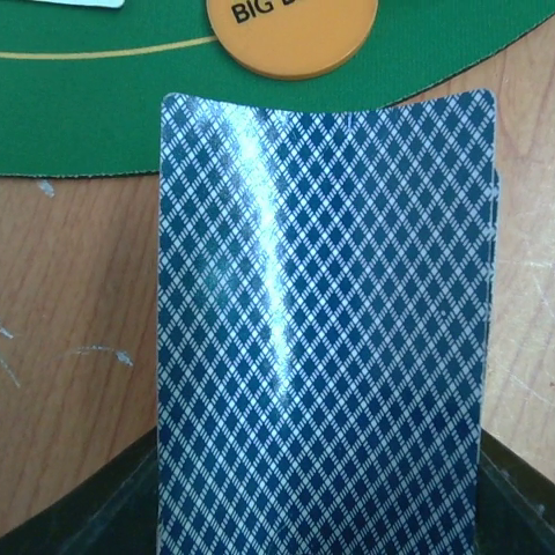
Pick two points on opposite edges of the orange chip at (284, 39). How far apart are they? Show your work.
Physical span ≈ 4.1 cm
Endpoints: (217, 39), (365, 39)
Span in the image = 365 − 217 = 148 px
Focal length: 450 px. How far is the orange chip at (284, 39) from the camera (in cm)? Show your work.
Distance from the camera = focal length × physical span / span in the image = 450 × 4.1 / 148 = 12.5 cm
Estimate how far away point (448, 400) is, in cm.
7.4
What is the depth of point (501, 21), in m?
0.13
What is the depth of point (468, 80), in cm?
13.0
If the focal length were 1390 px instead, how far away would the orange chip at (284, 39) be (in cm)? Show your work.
Distance from the camera = focal length × physical span / span in the image = 1390 × 4.1 / 148 = 38.5 cm
